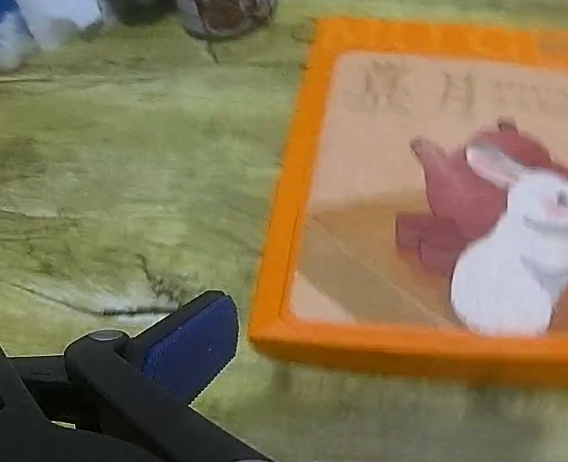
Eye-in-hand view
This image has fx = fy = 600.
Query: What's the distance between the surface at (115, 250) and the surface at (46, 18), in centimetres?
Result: Approximately 24.1 cm
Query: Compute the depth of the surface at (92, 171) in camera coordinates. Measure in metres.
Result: Approximately 0.467 m
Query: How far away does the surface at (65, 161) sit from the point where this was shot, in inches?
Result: Approximately 18.7 in
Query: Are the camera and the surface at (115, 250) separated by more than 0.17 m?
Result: Yep
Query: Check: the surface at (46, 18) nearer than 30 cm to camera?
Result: Nope
